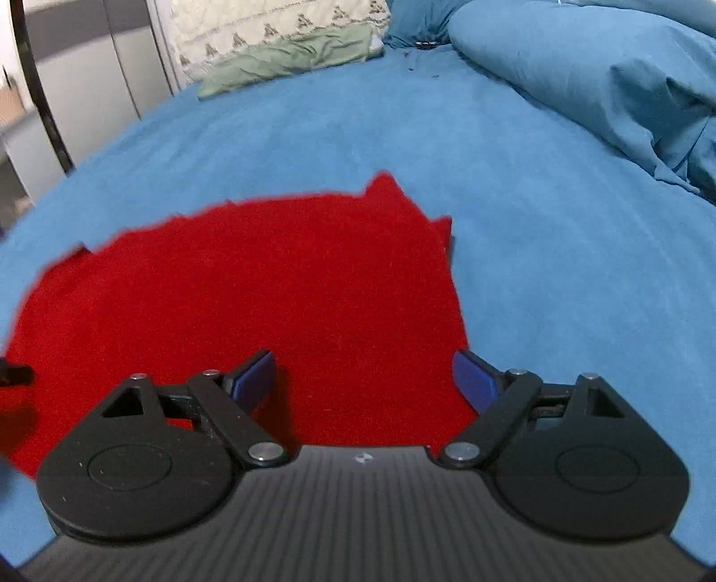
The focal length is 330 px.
Find the real distance, not the image one, between the surface at x=324, y=342 and the surface at x=381, y=10.
1. 152.4 cm
2. 306.9 cm
Answer:
1.
Say how far the surface at x=444, y=545 is from the surface at x=459, y=268.
1. 20.0 cm
2. 9.9 cm
3. 4.9 cm
4. 40.6 cm
Answer:
1.
Checking: how far is the surface at x=381, y=10 from my camera right now?
1. 367.5 cm
2. 106.0 cm
3. 197.4 cm
Answer:
2.
camera distance: the surface at x=459, y=268 less than the surface at x=147, y=82?
1. No
2. Yes
Answer:
2.
Please tell me the depth of the surface at x=444, y=545 as seen from the camera.
1. 7.4 cm
2. 3.7 cm
Answer:
2.
